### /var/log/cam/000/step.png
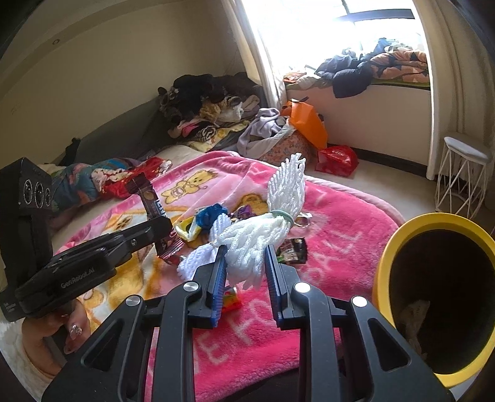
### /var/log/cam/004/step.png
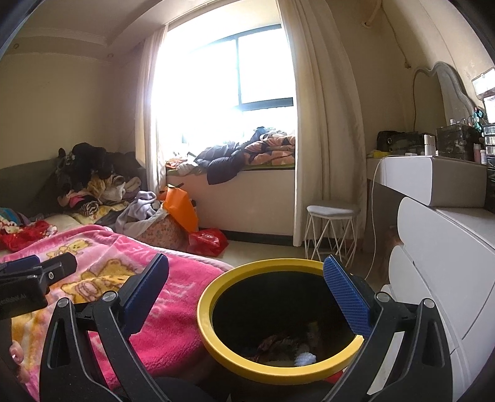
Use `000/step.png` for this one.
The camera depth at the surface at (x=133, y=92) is 178 cm.
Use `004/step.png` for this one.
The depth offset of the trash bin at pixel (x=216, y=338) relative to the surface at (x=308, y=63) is -90 cm.
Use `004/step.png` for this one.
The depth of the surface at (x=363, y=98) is 107 cm.
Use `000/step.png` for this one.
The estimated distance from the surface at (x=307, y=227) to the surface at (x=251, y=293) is 15 cm.
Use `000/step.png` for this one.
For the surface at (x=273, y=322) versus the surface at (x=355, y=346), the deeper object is the surface at (x=273, y=322).
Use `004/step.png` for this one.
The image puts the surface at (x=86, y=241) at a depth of 54 cm.
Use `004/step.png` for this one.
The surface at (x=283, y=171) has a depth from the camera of 146 cm.
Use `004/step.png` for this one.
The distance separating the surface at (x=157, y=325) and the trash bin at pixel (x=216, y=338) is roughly 11 cm.
